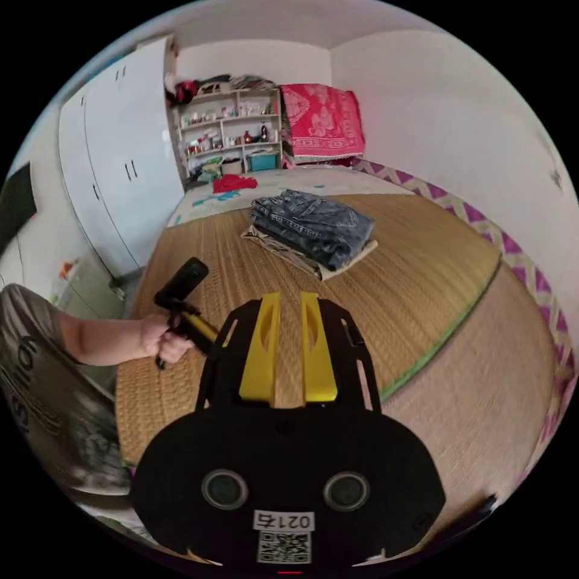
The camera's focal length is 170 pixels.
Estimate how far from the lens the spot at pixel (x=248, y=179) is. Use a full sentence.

The depth of the spot at pixel (x=248, y=179) is 116cm.

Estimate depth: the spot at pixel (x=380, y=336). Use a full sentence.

The distance from the camera to the spot at pixel (x=380, y=336) comes out to 34cm.

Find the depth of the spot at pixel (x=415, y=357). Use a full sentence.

Seen from the camera, the spot at pixel (x=415, y=357) lies at a depth of 30cm.

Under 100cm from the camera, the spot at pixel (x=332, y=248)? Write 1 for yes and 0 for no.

1

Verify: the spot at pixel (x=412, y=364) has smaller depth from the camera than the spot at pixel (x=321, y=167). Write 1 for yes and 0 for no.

1

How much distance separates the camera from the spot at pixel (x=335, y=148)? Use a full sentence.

The depth of the spot at pixel (x=335, y=148) is 146cm.

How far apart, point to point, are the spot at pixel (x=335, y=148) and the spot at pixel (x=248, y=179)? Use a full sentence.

Measured point to point, the spot at pixel (x=335, y=148) and the spot at pixel (x=248, y=179) are 112cm apart.

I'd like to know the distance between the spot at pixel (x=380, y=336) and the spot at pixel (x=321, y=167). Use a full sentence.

Between the spot at pixel (x=380, y=336) and the spot at pixel (x=321, y=167), the distance is 207cm.

